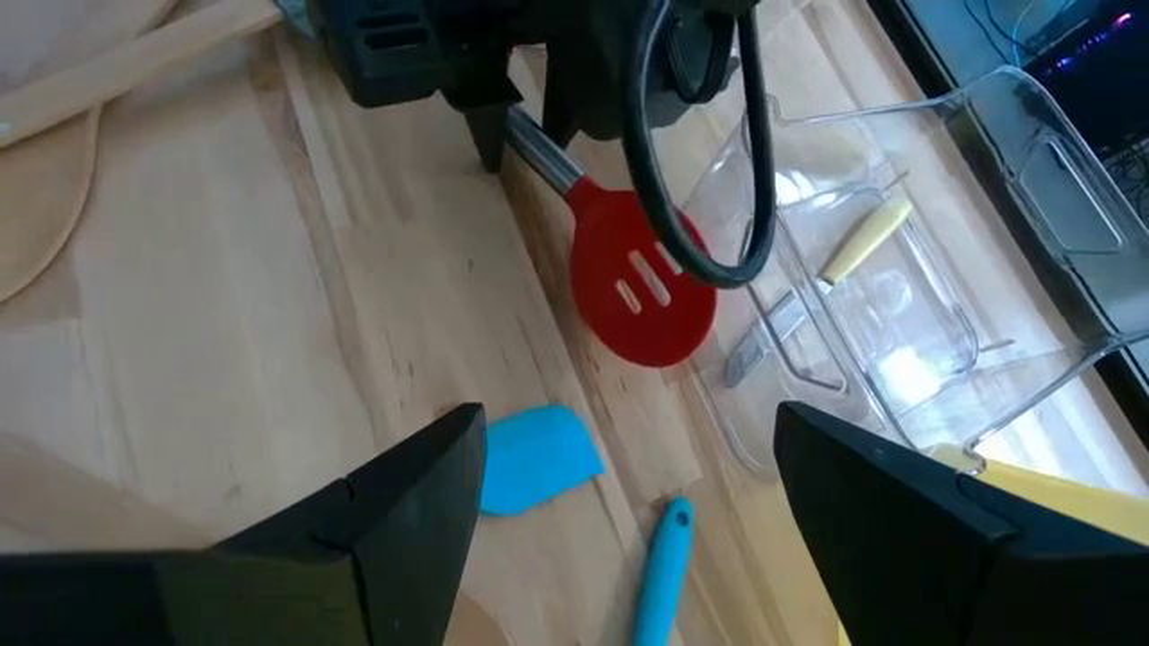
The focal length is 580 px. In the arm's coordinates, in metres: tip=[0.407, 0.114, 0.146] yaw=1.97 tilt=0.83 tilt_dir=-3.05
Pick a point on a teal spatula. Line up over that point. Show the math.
Teal spatula: at (539, 458)
Where the gripper would land: (497, 510)
Offset right in the picture: about 0.017 m
Offset up in the picture: about 0.023 m
Picture right, in the arm's axes = (cos(yaw), sin(yaw)) = (cos(1.97), sin(1.97)) = (-0.389, 0.921)
Picture up, in the arm's axes = (-sin(yaw), cos(yaw)) = (-0.921, -0.389)
Move = offset right * picture right + offset up * picture up = 0.017 * (-0.389, 0.921) + 0.023 * (-0.921, -0.389) = (-0.028, 0.007) m
New position = tip + move = (0.407, 0.114) + (-0.028, 0.007) = (0.379, 0.121) m
Distance to move = sqrt((-0.028)^2 + 0.007^2) = 0.029 m
Already lined up (within 0.02 m)? 0.029 >= 0.02, so no
